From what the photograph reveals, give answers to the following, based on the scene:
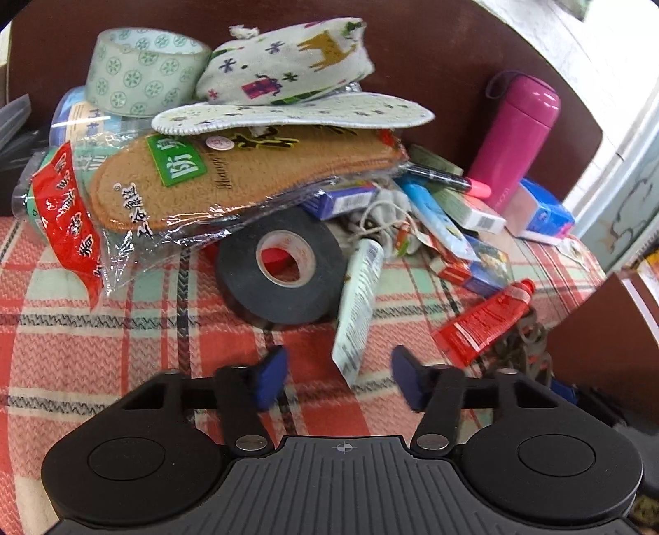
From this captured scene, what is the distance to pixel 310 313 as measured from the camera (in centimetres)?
17.2

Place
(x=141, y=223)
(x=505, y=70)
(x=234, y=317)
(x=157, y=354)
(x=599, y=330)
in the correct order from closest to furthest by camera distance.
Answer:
(x=141, y=223) → (x=157, y=354) → (x=234, y=317) → (x=599, y=330) → (x=505, y=70)

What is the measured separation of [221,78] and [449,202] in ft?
0.747

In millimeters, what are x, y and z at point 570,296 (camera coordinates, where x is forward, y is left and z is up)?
(350, -324, -23)

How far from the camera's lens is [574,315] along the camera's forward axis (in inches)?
8.71

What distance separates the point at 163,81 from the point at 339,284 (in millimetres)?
178

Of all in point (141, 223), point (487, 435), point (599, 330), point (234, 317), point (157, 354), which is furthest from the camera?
point (599, 330)

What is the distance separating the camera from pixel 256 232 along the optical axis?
17.2cm

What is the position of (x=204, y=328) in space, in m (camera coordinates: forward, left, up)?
(0.156, 0.076, -0.027)

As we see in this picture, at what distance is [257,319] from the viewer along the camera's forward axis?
16.1 cm

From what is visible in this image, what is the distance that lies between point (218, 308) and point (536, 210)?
375mm

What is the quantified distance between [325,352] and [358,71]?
192 mm

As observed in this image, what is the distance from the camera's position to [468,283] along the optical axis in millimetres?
256

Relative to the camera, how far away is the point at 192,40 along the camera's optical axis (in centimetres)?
16.7

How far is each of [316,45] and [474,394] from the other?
0.190 meters

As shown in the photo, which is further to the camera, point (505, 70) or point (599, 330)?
point (505, 70)

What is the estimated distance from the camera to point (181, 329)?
0.150m

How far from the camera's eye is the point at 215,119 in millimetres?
139

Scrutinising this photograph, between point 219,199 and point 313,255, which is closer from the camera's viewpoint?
point 219,199

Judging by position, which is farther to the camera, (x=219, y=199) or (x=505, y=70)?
(x=505, y=70)

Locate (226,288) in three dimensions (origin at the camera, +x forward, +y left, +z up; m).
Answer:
(0.157, 0.062, -0.005)

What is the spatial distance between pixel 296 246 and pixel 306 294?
3.1 centimetres

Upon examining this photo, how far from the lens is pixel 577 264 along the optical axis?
436mm
